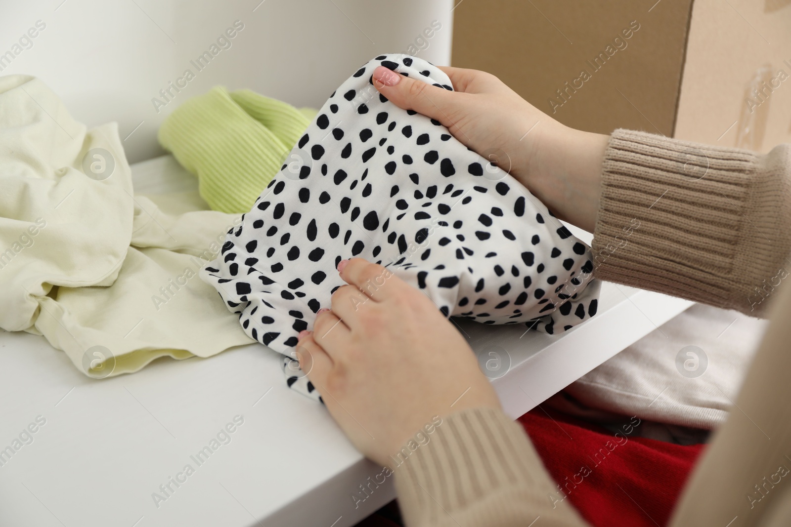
the light green ribbed sweater depth estimate: 76.2 centimetres
